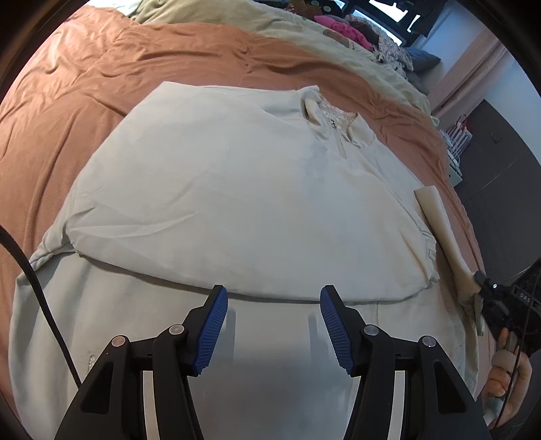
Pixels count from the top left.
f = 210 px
Input: does pixel 412,152 sit closer to the lens than the large cream garment at 236,210 does
True or false?
Output: False.
Input: How far does pixel 109,121 lie from the point of view of this shot, in centimetres?
Output: Around 18.7 cm.
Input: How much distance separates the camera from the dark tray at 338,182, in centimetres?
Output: There isn't a dark tray in this view.
